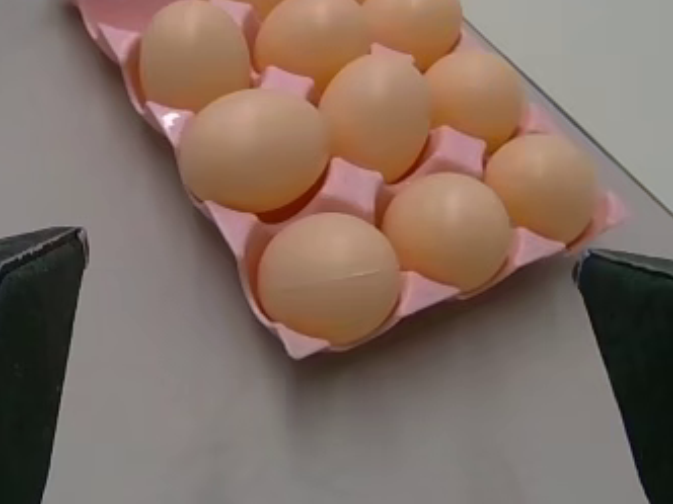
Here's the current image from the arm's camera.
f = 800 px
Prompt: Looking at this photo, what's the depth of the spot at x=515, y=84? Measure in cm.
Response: 29.5 centimetres

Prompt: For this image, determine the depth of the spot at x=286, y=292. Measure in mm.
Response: 231 millimetres

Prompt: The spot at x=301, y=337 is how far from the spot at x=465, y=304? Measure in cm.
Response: 7.9 centimetres

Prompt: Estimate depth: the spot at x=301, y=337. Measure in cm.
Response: 22.6 centimetres

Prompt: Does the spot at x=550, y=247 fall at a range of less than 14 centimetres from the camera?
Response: no

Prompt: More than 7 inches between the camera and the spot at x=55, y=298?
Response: no

